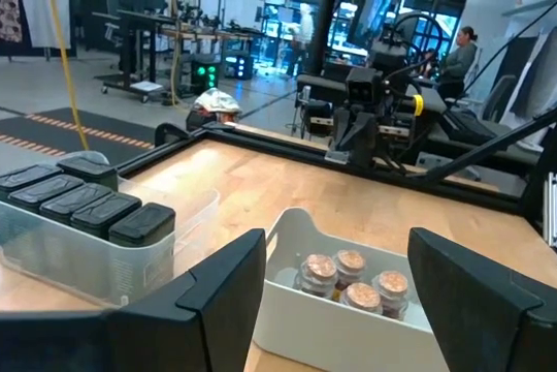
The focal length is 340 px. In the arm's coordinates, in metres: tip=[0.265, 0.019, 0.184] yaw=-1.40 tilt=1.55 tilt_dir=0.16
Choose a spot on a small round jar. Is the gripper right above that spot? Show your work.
Small round jar: at (360, 298)
Going straight down, the gripper lands: below the picture
Gap right in the picture ≈ 0.065 m
Gap up in the picture ≈ 0.139 m
Picture right, in the arm's axes = (cos(yaw), sin(yaw)) = (cos(-1.40), sin(-1.40)) = (0.170, -0.985)
Picture up, in the arm's axes = (-sin(yaw), cos(yaw)) = (0.985, 0.170)
Move = gap right × picture right + gap up × picture up = 0.065 × (0.170, -0.985) + 0.139 × (0.985, 0.170) = (0.148, -0.040) m
Goal = tip + move = (0.265, 0.019) + (0.148, -0.040) = (0.413, -0.021) m
Distance to move = √(0.148² + (-0.040)²) = 0.153 m
Lined up (within 0.02 m)? 0.153 ≥ 0.02, so no
